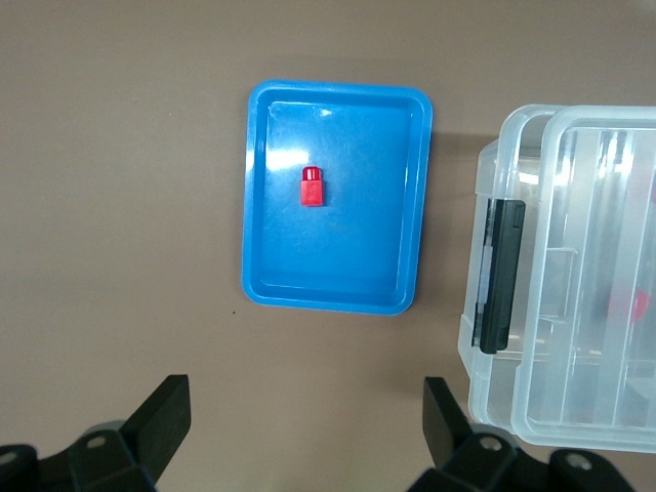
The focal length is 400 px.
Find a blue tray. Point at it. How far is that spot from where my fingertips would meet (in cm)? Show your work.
Where the fingertips would meet: at (306, 400), depth ≈ 16.4 cm
Blue tray: at (342, 255), depth ≈ 62.6 cm
Ahead = object depth - fingertip depth = 62.6 - 16.4 = 46.2 cm
Right of the fingertips ≈ 2.9 cm
Down from the fingertips ≈ -5.4 cm
Total distance = √(ahead² + right² + down²) = √(46.2² + 2.9² + (-5.4)²) = 46.6 cm
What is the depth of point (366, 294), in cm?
63.0
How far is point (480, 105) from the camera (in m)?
0.583
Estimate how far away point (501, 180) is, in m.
0.439
